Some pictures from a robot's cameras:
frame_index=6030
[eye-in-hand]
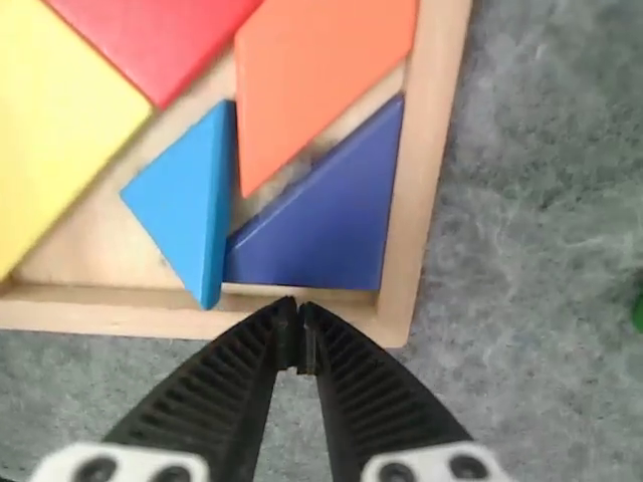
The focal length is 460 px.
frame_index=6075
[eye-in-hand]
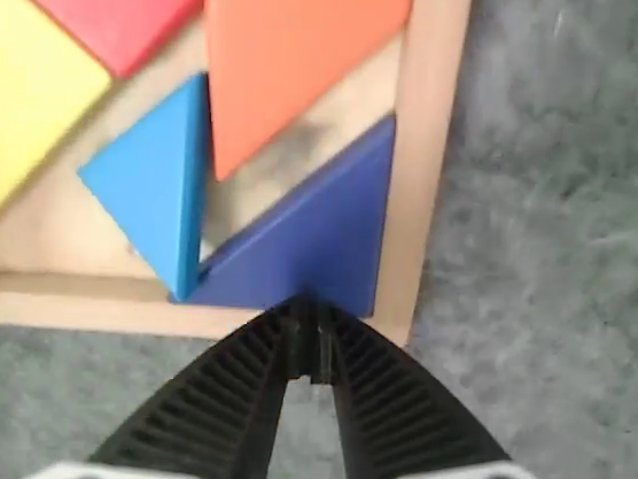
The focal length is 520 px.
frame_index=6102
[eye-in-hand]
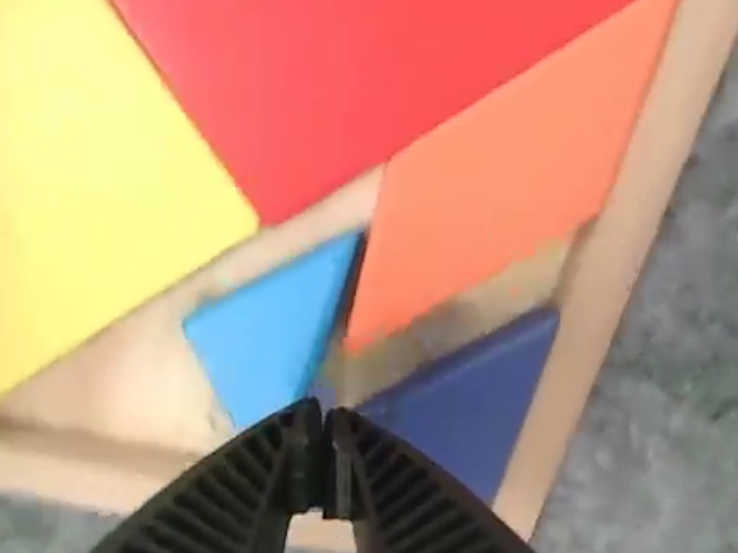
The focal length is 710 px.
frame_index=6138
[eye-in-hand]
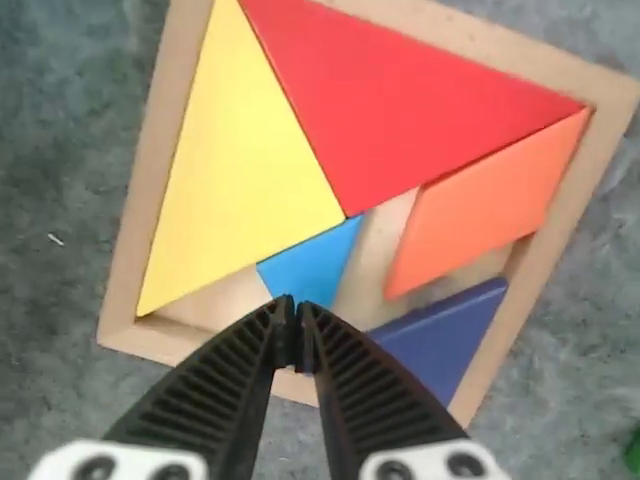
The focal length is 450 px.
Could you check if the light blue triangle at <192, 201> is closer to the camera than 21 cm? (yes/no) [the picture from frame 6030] Yes
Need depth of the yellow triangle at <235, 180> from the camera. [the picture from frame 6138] 13.1 cm
